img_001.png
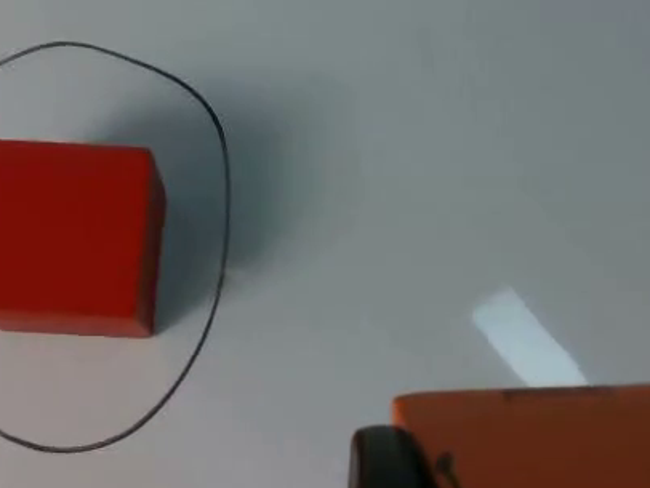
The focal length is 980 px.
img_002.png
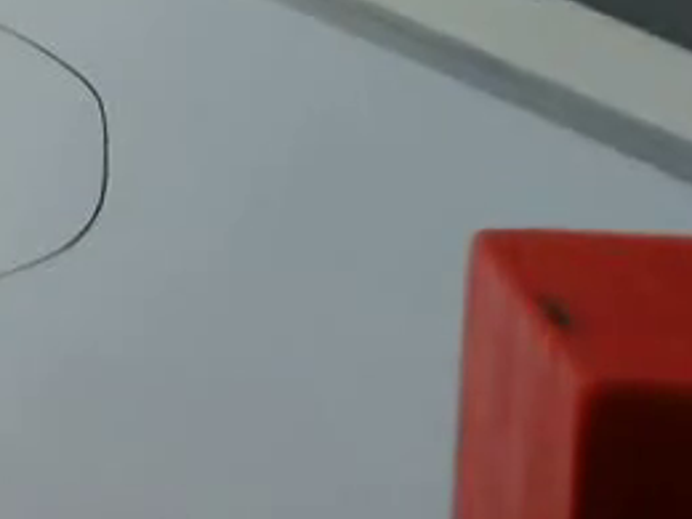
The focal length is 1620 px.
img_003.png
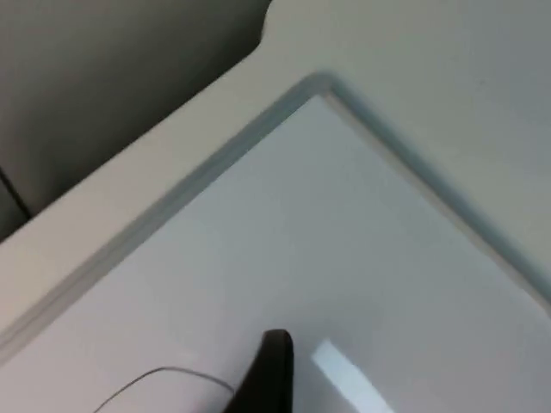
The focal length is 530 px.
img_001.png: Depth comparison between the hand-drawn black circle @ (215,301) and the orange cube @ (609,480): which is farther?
The hand-drawn black circle is the farther one.
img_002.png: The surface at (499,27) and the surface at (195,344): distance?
About 186 mm, straight-line.
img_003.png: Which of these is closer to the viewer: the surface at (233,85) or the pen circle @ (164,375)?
Looks like the pen circle @ (164,375).
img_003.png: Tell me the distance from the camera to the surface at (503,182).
Around 486 mm.
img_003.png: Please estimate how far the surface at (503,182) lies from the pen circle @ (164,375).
Somewhere around 338 mm.
